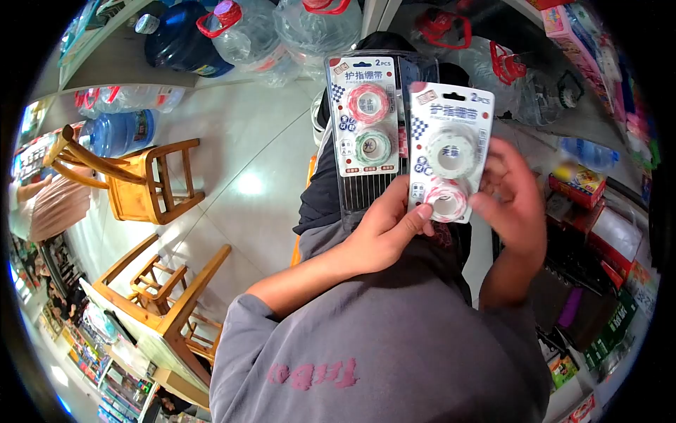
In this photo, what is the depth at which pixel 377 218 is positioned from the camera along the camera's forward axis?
23.4 centimetres

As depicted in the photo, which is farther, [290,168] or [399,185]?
[290,168]

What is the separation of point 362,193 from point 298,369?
28.9 centimetres

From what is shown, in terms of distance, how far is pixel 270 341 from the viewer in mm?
243

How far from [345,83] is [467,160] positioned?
0.582 ft

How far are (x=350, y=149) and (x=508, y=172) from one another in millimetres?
202

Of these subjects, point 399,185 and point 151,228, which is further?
point 151,228

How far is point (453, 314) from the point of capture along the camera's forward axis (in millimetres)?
226

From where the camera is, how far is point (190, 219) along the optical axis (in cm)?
101.8

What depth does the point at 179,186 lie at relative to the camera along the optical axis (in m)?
0.91

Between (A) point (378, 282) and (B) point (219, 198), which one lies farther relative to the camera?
(B) point (219, 198)

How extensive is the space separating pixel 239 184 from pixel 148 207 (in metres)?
0.45

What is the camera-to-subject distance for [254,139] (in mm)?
874

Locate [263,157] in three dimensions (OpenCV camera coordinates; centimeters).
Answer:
(-32.8, -26.8, 89.7)

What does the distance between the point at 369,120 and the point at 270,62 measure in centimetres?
53.0

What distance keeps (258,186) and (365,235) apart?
0.81 metres

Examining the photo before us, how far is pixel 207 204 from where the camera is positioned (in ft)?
3.23

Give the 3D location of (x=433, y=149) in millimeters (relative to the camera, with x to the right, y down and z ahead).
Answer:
(91, -65, 183)

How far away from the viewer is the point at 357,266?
252mm

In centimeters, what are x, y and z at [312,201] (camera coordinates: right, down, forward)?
(-4.6, -3.3, 41.2)

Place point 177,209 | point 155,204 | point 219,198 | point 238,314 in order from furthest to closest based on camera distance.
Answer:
point 219,198
point 177,209
point 155,204
point 238,314

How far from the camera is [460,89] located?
0.15m

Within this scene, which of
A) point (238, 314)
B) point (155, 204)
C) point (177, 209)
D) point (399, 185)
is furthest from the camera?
point (177, 209)
